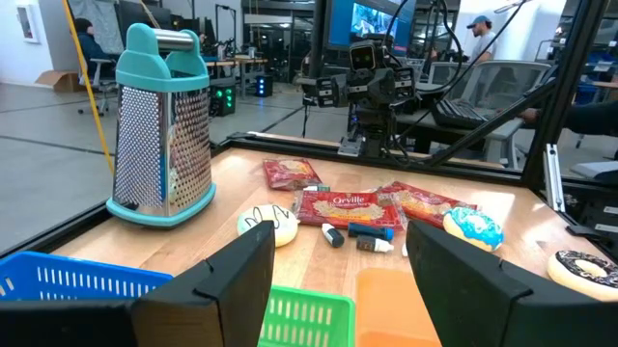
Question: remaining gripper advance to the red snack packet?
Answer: 37.2 centimeters.

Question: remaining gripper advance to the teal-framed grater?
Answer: 28.4 centimeters.

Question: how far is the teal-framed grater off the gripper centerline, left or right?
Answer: Left by 19.6 centimeters.

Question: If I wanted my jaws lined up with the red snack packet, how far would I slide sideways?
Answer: Right by 5.0 centimeters.

